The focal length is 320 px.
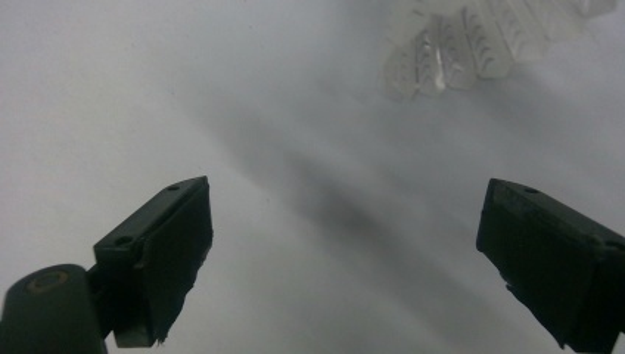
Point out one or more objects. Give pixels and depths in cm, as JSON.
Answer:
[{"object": "feather skirt", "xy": [472, 40], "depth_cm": 12.1}]

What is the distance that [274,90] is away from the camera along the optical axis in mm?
129

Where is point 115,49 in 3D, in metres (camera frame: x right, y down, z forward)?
(-0.081, -0.052, 0.131)

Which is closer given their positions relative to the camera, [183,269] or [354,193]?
[183,269]

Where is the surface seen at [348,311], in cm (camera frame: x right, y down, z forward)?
(1.6, 6.0, 14.2)

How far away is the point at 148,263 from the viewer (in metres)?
0.062

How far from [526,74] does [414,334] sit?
0.382 ft

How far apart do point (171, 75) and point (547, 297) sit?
14.3 cm

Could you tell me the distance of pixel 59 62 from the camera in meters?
0.134

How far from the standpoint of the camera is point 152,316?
0.212ft

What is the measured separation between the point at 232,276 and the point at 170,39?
4.09 inches

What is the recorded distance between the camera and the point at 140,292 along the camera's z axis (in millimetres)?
62

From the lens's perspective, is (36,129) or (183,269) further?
(36,129)

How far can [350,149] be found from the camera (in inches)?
5.15

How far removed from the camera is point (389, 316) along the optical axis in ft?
0.462

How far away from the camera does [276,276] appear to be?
14.2 cm

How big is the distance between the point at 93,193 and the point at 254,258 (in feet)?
0.253

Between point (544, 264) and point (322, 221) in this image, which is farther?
point (322, 221)
